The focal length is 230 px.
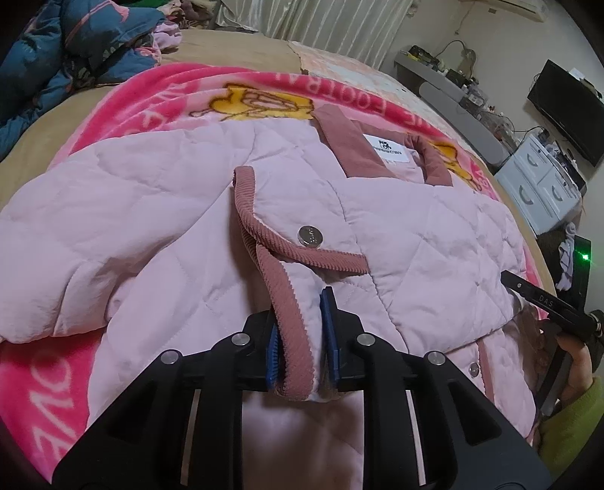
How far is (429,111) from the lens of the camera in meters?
0.848

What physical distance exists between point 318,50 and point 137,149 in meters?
1.384

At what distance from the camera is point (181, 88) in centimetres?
28.1

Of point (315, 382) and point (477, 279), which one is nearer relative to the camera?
point (315, 382)

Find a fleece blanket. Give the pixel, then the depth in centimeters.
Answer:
(158, 94), 26.2 centimeters

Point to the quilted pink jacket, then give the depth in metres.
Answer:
(170, 225), 0.128 metres

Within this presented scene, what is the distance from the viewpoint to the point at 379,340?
75mm

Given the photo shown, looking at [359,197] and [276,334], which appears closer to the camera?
[276,334]

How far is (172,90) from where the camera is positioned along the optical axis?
0.273 m

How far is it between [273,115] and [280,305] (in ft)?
1.072

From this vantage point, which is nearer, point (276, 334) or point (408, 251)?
point (276, 334)

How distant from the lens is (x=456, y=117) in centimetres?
137.0

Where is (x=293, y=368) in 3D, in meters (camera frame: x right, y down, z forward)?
(-0.003, 0.047, 0.077)

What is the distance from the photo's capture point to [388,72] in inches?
83.09

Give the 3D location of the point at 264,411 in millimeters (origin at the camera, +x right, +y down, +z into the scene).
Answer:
(-19, 87, 94)

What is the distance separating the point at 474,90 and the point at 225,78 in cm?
231.1

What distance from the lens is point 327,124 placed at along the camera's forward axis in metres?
0.254

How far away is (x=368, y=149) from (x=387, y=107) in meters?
0.309

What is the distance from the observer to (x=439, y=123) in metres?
0.756
